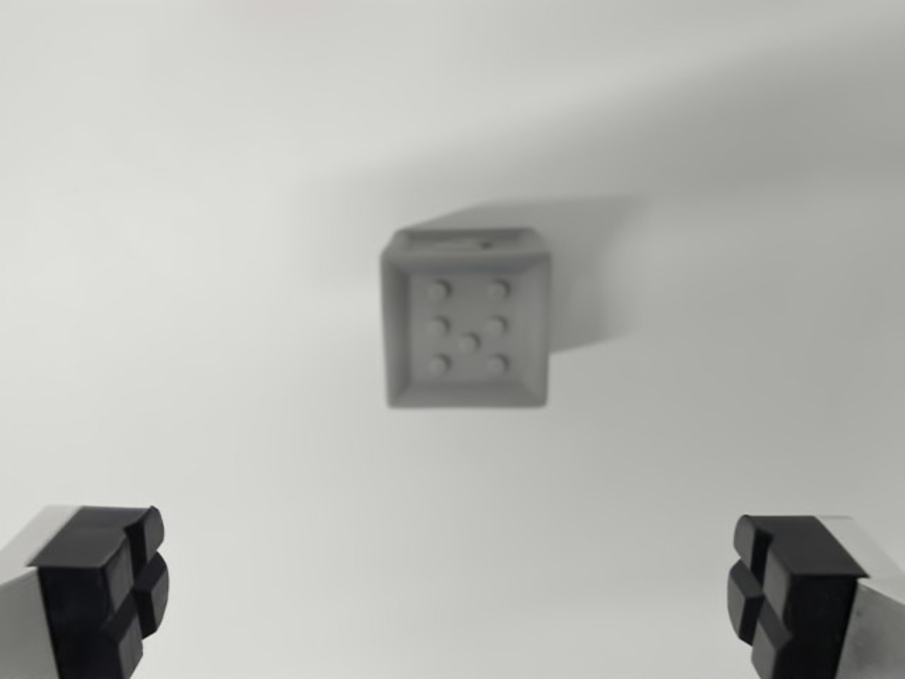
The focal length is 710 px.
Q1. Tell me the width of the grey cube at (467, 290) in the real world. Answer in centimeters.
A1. approximately 5 cm

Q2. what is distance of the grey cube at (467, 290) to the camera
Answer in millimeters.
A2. approximately 231 mm

